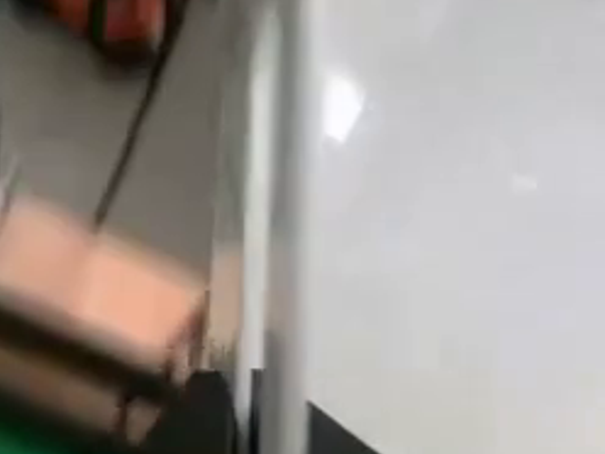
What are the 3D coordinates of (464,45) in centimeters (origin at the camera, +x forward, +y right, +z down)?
(18.3, 3.4, -3.9)

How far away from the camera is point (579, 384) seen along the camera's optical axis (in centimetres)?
18.0

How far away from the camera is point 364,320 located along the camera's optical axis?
172 millimetres

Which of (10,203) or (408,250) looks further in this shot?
(10,203)

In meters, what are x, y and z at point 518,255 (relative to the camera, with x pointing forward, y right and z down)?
(0.181, 0.045, 0.006)

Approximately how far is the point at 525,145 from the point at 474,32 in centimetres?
2.7

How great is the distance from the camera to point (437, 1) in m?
0.183

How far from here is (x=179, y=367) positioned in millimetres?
451

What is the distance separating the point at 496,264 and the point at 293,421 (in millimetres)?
109

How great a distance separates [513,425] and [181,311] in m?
0.355

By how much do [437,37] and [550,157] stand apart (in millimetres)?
35

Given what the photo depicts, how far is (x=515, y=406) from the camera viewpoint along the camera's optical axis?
17.6 cm

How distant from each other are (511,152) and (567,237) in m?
0.022

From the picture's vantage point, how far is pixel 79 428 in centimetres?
37.7

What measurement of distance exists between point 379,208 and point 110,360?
0.281 m

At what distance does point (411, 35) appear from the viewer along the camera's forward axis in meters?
0.181

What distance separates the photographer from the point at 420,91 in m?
0.180

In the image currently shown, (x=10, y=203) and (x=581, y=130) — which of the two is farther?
(x=10, y=203)

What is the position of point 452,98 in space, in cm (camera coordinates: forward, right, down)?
(18.1, 3.1, -2.7)

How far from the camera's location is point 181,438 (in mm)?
81
